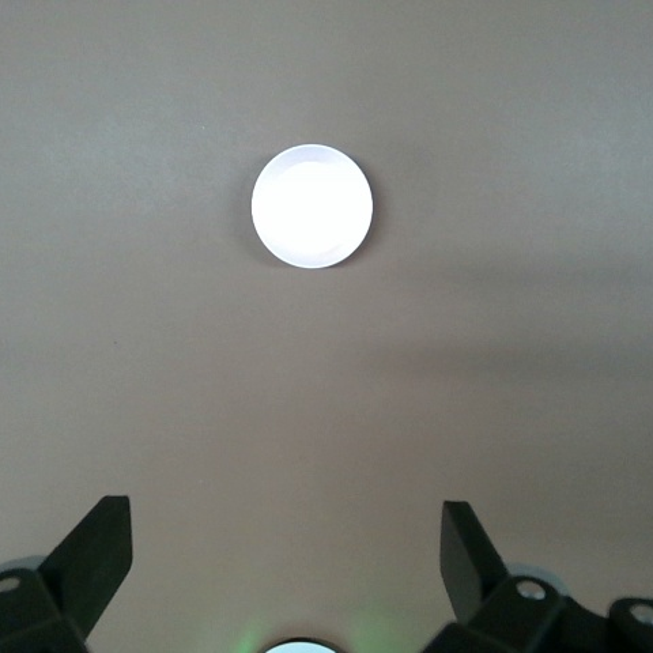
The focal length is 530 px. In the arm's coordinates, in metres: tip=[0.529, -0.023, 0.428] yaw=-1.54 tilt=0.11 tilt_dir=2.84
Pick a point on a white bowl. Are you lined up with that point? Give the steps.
White bowl: at (310, 196)
Where the gripper would land: (324, 313)
Error right in the image ≈ -0.011 m
Error up in the image ≈ 0.126 m
Image right, in the arm's axes = (cos(yaw), sin(yaw)) = (cos(-1.54), sin(-1.54)) = (0.031, -1.000)
Image up, in the arm's axes = (-sin(yaw), cos(yaw)) = (1.000, 0.031)
Move = error right × image right + error up × image up = -0.011 × (0.031, -1.000) + 0.126 × (1.000, 0.031) = (0.126, 0.015) m
Target = tip + move = (0.529, -0.023) + (0.126, 0.015) = (0.655, -0.008) m
Distance to move = √(0.126² + 0.015²) = 0.127 m
Lined up (within 0.02 m)? 0.127 ≥ 0.02, so no
